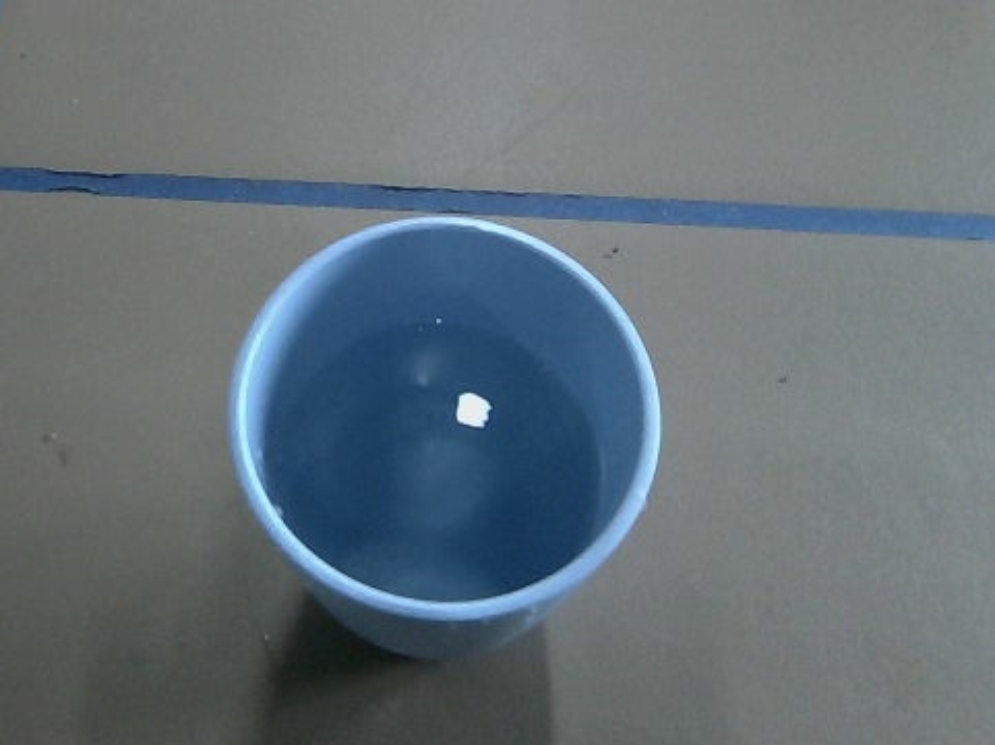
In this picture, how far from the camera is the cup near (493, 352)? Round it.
approximately 22 cm

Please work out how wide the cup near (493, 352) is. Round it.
approximately 8 cm

